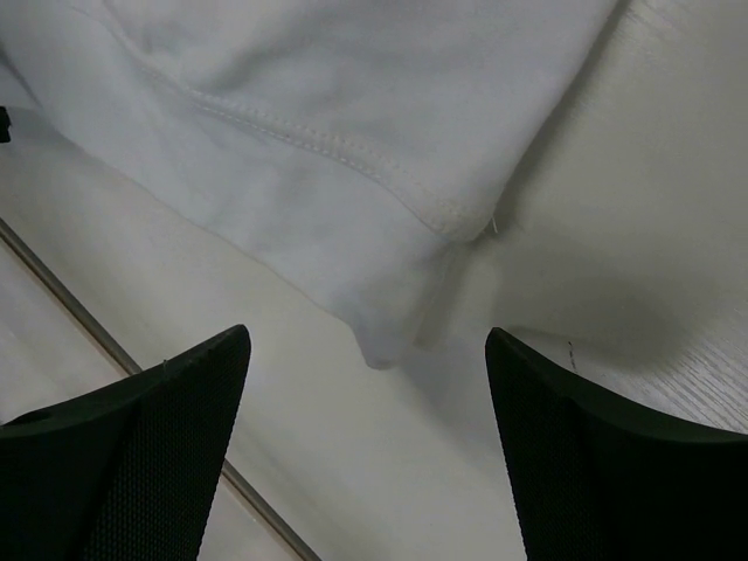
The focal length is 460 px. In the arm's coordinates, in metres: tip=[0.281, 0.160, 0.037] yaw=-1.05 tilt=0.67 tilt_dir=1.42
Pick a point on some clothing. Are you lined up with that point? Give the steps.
Clothing: pixel (346, 139)
Going straight down, the gripper lands at: (403, 304)
Error right in the image ~ -0.022 m
Error up in the image ~ 0.056 m
Image right, in the arm's axes = (cos(yaw), sin(yaw)) = (cos(-1.05), sin(-1.05)) = (0.498, -0.867)
Image up, in the arm's axes = (-sin(yaw), cos(yaw)) = (0.867, 0.498)
Move = error right * image right + error up * image up = -0.022 * (0.498, -0.867) + 0.056 * (0.867, 0.498) = (0.038, 0.047) m
Target = tip + move = (0.281, 0.160) + (0.038, 0.047) = (0.319, 0.207) m
Distance to move = sqrt(0.038**2 + 0.047**2) = 0.060 m
Lined up (within 0.02 m)? 0.060 >= 0.02, so no
